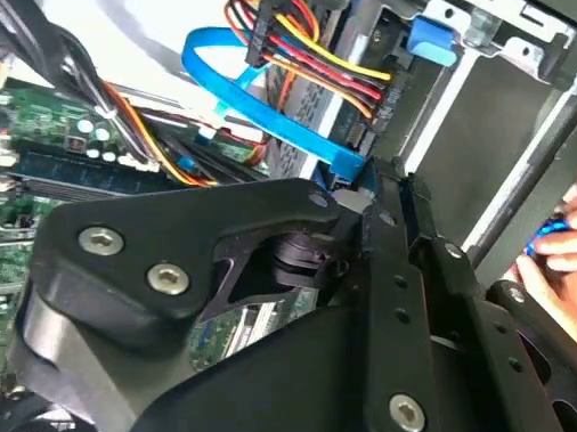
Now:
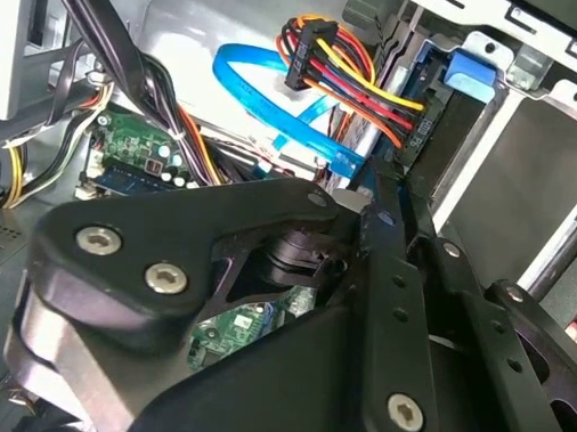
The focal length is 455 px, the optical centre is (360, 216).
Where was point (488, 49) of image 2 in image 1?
[447, 15]
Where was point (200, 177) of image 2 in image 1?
[139, 153]
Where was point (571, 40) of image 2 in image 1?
[525, 4]
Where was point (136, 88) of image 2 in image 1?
[57, 71]
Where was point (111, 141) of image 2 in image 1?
[17, 122]
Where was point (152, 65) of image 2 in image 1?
[64, 38]
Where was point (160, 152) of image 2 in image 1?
[79, 127]
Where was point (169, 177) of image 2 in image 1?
[97, 153]
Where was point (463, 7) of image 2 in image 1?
out of view
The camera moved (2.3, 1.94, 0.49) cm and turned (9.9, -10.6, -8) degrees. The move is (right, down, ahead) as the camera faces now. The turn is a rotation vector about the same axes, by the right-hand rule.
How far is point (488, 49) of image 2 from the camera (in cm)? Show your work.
Match in image 1: (447, 15)
Lens distortion: small
Corrected for the turn = (447, 15) rotated by (-9.9, 10.6, 8) degrees = (553, 114)
Disparity in x = 553 − 488 = 65 px
Pixels from centre = 553 − 360 = 193 px
Depth = (focal length × move right − pixels from centre × move ahead) / disparity = (455 × 2.3 − 193 × 0.49) / 65 = (1046.5 − 94.57) / 65 = 951.93 / 65 = 14.6 cm
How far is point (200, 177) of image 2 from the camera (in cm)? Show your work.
Match in image 1: (139, 153)
Lens distortion: small
Corrected for the turn = (139, 153) rotated by (-9.9, 10.6, 8) degrees = (242, 211)
Disparity in x = 242 − 200 = 42 px
Pixels from centre = 242 − 360 = -118 px
Depth = (focal length × move right − pixels from centre × move ahead) / disparity = (455 × 2.3 − (-118) × 0.49) / 42 = (1046.5 − (-57.82)) / 42 = 1104.32 / 42 = 26.3 cm
